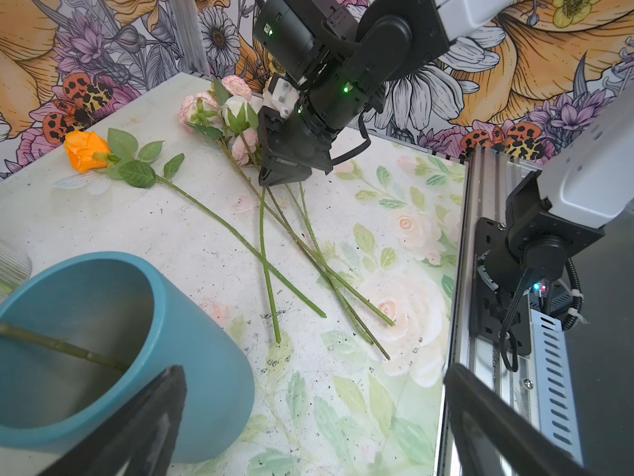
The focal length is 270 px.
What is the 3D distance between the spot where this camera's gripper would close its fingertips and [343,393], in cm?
23.1

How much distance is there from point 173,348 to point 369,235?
33.8 centimetres

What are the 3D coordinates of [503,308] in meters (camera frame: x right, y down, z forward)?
(0.246, 0.086, 0.353)

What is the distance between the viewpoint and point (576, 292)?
374 mm

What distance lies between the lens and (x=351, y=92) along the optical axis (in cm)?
25.5

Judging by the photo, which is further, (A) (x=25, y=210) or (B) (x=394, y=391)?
(A) (x=25, y=210)

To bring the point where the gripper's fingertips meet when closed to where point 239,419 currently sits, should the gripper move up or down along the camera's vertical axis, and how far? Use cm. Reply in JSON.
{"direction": "down", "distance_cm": 10.1}

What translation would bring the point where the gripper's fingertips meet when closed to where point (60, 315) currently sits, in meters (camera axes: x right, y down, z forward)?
(-0.124, -0.013, 0.033)

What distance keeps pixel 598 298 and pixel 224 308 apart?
52.4 cm

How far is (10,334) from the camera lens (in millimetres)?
110

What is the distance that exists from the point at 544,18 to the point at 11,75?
2.754 ft

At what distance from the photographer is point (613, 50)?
0.401 m

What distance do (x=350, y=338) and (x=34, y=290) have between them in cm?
28.3

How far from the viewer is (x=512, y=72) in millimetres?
468

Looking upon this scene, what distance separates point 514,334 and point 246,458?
33.6 centimetres

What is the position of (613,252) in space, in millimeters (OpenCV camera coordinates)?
(483, 22, 435)

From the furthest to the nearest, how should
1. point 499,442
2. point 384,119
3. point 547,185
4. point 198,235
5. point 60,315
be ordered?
point 384,119 > point 198,235 > point 547,185 > point 60,315 > point 499,442

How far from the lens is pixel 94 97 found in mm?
533

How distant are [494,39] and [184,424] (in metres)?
0.634

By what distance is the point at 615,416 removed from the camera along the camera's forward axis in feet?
1.000

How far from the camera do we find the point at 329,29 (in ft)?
0.764

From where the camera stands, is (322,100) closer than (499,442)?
No

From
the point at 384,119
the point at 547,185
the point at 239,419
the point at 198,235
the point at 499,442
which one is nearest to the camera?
the point at 499,442

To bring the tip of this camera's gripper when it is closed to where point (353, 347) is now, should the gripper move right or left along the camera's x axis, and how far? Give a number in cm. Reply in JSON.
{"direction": "right", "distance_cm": 4.3}

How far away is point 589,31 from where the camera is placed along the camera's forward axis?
39.8 centimetres

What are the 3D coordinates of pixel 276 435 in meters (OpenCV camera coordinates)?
(-0.040, 0.184, 0.273)

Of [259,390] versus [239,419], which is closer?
[239,419]
